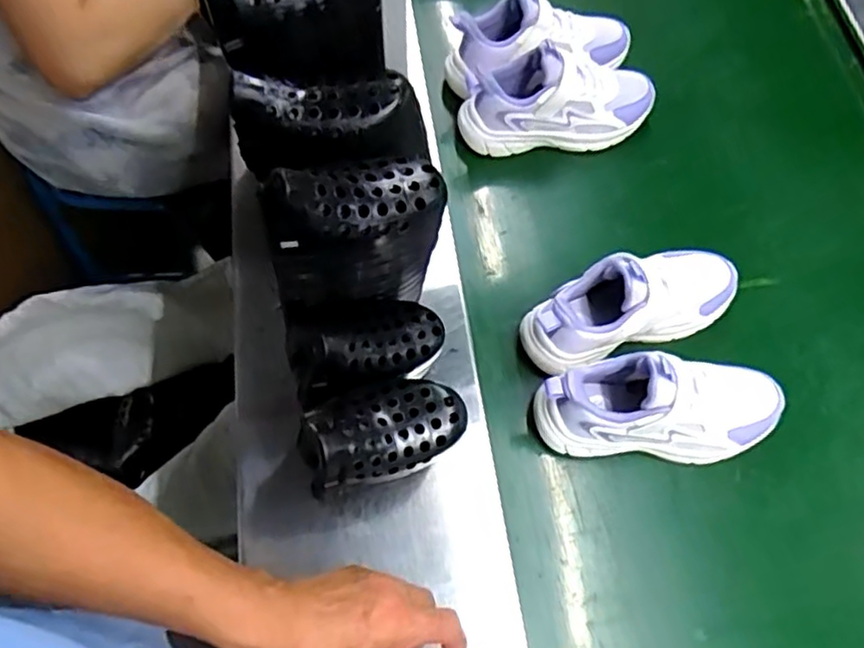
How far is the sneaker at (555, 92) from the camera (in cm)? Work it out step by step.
Opposite edges: (458, 109), (655, 98)
Actual size across the view ~ 23.0 cm
Apparent size = sqrt((655 - 458)**2 + (109 - 98)**2) = 197 px
Focal length ~ 660 px
Depth = focal length * actual size / apparent size = 660 * 23.0 / 197 = 77.1 cm
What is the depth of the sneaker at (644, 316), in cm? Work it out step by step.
Opposite edges: (518, 333), (737, 270)
Actual size across the view ~ 23.0 cm
Apparent size = sqrt((737 - 518)**2 + (333 - 270)**2) = 228 px
Depth = focal length * actual size / apparent size = 660 * 23.0 / 228 = 66.6 cm
